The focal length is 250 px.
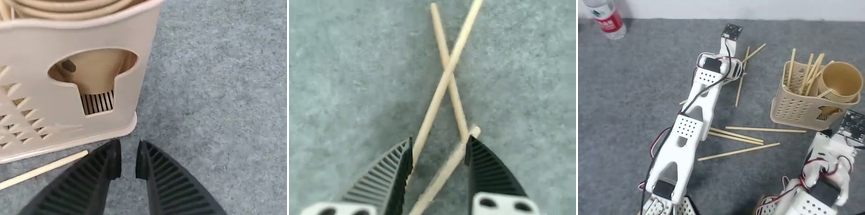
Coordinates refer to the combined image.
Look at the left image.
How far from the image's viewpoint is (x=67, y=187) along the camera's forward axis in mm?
94

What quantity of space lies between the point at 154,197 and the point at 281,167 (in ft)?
0.661

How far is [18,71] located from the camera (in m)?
0.123

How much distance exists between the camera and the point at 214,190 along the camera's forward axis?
0.755 feet

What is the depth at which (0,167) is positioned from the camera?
220mm

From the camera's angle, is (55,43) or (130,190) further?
(130,190)

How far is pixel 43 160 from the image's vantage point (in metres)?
0.226

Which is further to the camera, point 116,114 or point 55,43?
point 116,114

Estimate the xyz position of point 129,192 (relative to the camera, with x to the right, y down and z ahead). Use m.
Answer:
(-0.012, 0.075, 0.221)

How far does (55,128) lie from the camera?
20.0cm

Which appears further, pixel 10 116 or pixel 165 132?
pixel 165 132

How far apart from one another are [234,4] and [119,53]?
10.30 inches

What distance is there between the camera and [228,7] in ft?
1.104

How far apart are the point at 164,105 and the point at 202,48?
9.4 centimetres

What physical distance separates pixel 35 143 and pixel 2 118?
0.184ft

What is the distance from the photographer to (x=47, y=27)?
4.02 inches

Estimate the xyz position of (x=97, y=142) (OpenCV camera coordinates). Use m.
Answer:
(-0.044, 0.033, 0.239)

